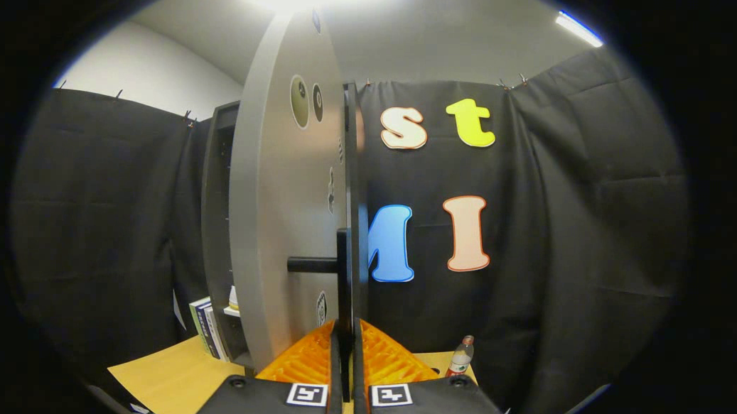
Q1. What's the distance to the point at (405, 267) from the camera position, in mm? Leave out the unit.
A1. 762

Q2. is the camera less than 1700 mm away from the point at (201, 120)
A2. Yes

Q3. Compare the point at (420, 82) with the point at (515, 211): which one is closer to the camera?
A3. point at (515, 211)

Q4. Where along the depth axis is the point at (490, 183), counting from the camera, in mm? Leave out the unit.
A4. 775

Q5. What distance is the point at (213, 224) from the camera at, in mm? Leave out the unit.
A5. 467

